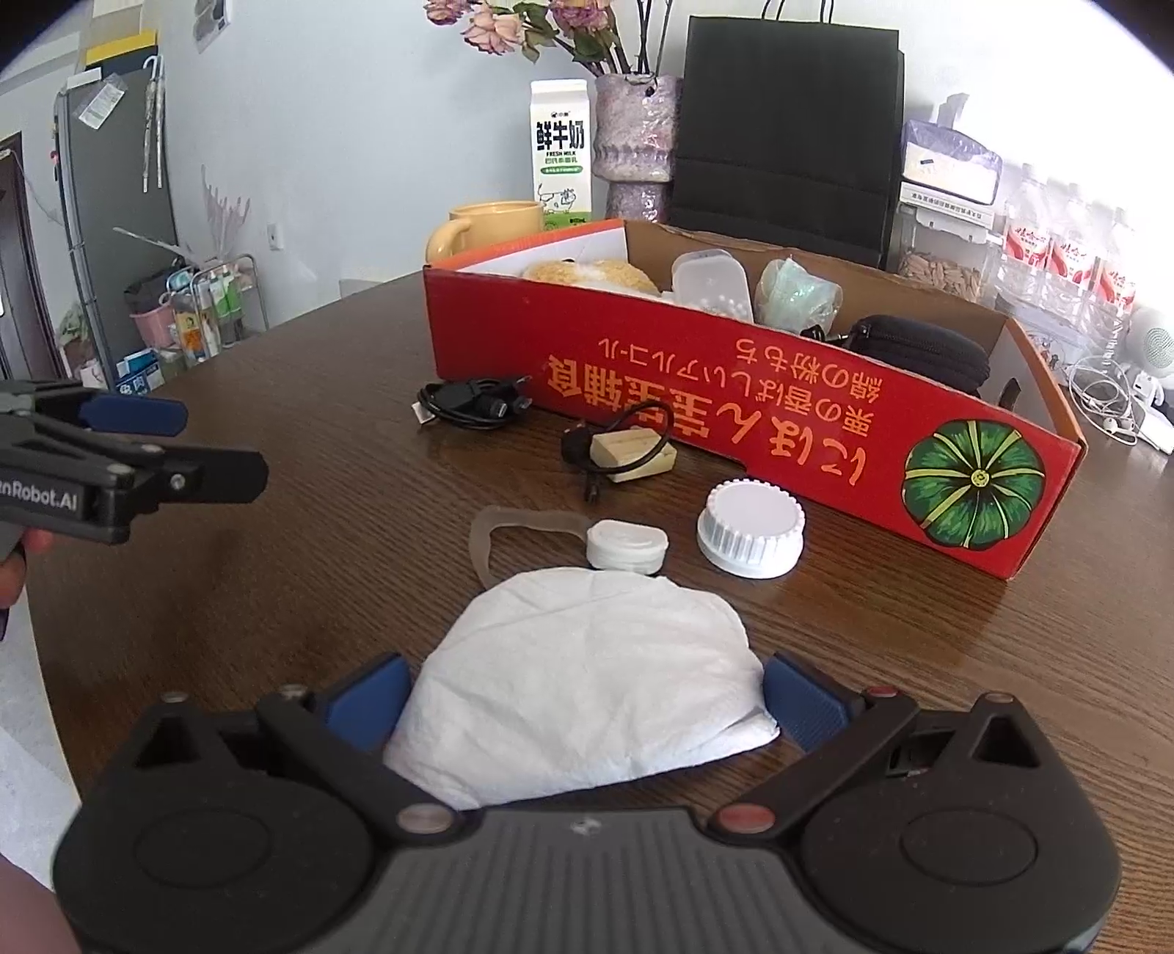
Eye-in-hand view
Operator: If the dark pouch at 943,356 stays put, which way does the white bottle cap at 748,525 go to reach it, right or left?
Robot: right
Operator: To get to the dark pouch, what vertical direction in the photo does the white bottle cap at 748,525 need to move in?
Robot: up
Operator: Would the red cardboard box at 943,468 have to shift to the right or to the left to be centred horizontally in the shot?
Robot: left
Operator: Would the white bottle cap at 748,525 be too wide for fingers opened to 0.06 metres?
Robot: no
